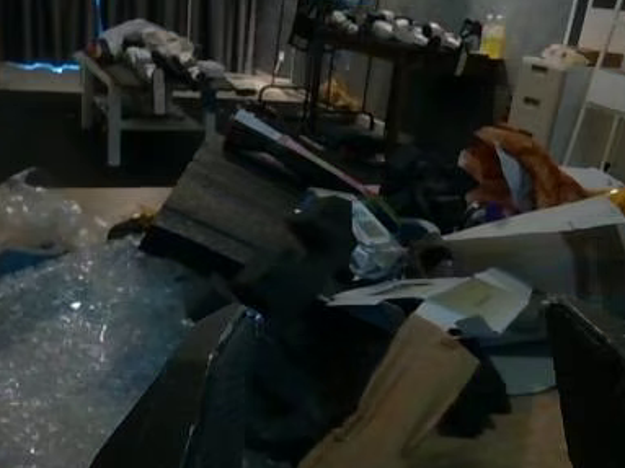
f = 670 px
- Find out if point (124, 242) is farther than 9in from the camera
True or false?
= True.
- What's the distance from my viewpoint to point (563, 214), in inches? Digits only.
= 22.4
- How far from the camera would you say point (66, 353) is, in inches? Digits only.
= 11.6
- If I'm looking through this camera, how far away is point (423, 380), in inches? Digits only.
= 11.9
